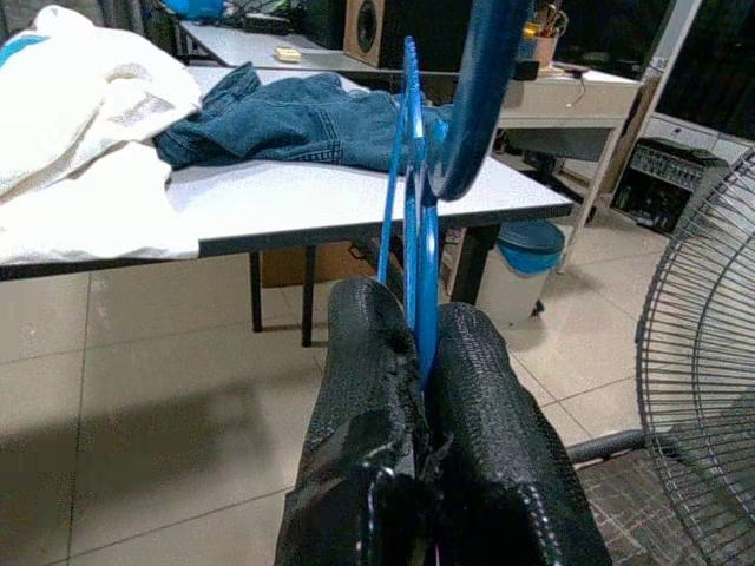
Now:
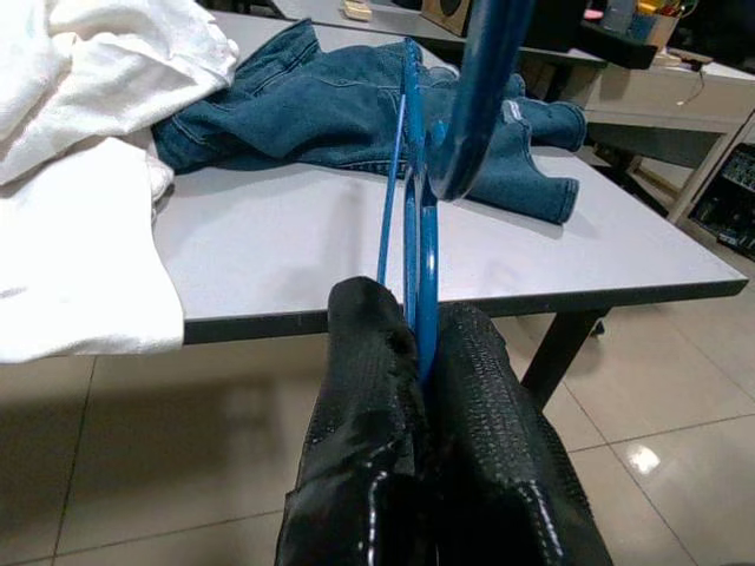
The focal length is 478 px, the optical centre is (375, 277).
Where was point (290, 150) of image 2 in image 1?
[249, 149]
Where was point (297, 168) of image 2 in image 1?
[254, 162]
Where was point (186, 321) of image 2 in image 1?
[200, 241]
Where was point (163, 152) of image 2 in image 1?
[161, 155]
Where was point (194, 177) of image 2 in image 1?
[183, 172]
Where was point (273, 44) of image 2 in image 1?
[225, 82]
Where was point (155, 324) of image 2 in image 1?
[180, 240]
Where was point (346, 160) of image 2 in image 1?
[288, 154]
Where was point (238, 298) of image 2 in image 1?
[228, 228]
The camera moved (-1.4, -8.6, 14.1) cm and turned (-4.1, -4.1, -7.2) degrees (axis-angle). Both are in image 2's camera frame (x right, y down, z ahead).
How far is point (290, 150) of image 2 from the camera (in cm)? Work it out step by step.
Same point in image 1: (249, 149)
Lens distortion: small
Corrected for the turn = (249, 149) rotated by (4.1, 4.1, 7.2) degrees = (302, 101)
Shift in y = 101 − 150 = -49 px
Pixels from centre = 101 − 277 = -176 px
Depth = (focal length × move down − pixels from centre × move ahead) / shift = (478 × (-8.6) − (-176) × 14.1) / (-49) = (-4110.8 − (-2481.6)) / (-49) = -1629.2 / (-49) = 33.2 cm
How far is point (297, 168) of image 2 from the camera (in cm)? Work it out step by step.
Same point in image 1: (254, 162)
Lens distortion: small
Corrected for the turn = (254, 162) rotated by (4.1, 4.1, 7.2) degrees = (305, 115)
Shift in y = 115 − 168 = -53 px
Pixels from centre = 115 − 277 = -162 px
Depth = (focal length × move down − pixels from centre × move ahead) / shift = (478 × (-8.6) − (-162) × 14.1) / (-53) = (-4110.8 − (-2284.2)) / (-53) = -1826.6 / (-53) = 34.5 cm
